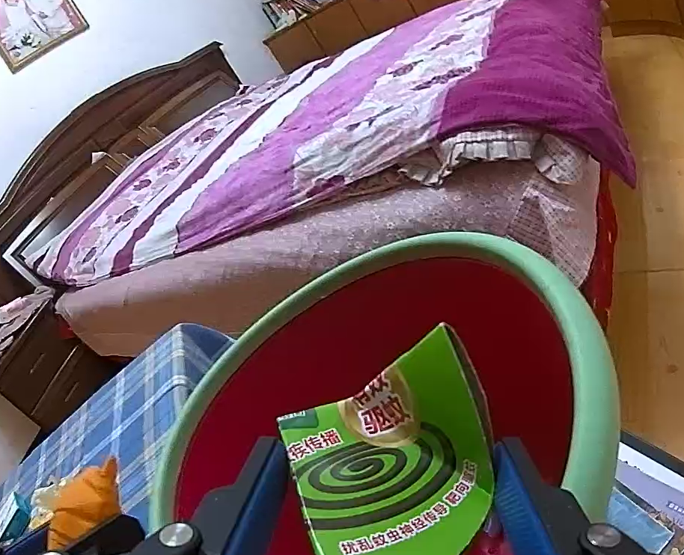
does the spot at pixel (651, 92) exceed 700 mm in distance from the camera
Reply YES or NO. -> YES
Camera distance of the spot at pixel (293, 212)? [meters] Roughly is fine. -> Close to 0.77 m.
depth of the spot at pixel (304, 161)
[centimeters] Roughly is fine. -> Around 76 cm.
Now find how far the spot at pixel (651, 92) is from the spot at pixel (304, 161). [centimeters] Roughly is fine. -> Roughly 152 cm in a straight line.
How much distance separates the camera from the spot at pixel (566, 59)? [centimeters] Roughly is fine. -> Around 61 cm.
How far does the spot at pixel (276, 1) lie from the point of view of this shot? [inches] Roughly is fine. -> It's about 123 in away.
